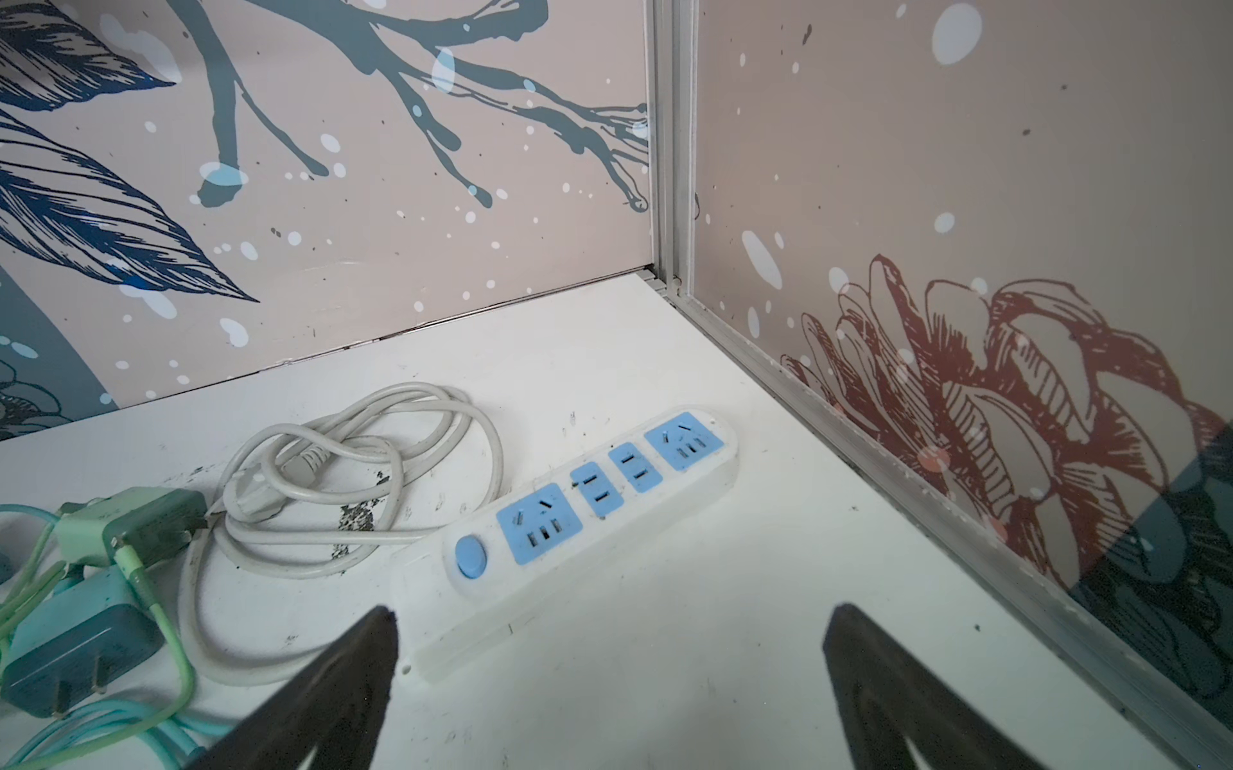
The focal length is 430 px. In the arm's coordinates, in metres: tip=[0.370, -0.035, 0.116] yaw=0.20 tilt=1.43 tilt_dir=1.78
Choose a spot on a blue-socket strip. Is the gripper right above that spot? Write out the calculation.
Blue-socket strip: pixel (587, 506)
Spot straight below the gripper: below the picture
Error right in the picture ≈ -0.015 m
Error up in the picture ≈ 0.095 m
Picture right, in the arm's axes = (cos(yaw), sin(yaw)) = (cos(0.20), sin(0.20)) = (0.980, 0.199)
Picture up, in the arm's axes = (-sin(yaw), cos(yaw)) = (-0.199, 0.980)
Move = error right * picture right + error up * picture up = -0.015 * (0.980, 0.199) + 0.095 * (-0.199, 0.980) = (-0.034, 0.090) m
New position = tip + move = (0.370, -0.035) + (-0.034, 0.090) = (0.336, 0.055) m
Length of the move = sqrt((-0.034)^2 + 0.090^2) = 0.096 m
Lined up (within 0.02 m)? 0.096 >= 0.02, so no
